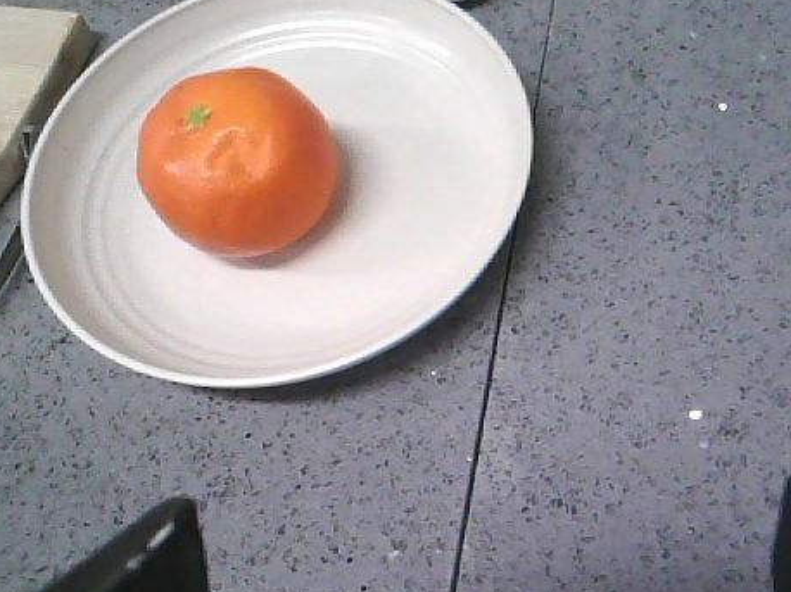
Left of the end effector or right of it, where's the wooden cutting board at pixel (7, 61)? Left.
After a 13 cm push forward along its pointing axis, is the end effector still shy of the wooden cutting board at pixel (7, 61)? Yes.
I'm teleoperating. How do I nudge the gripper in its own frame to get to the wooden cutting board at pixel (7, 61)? Left 21.7 cm / up 4.5 cm / forward 30.9 cm.
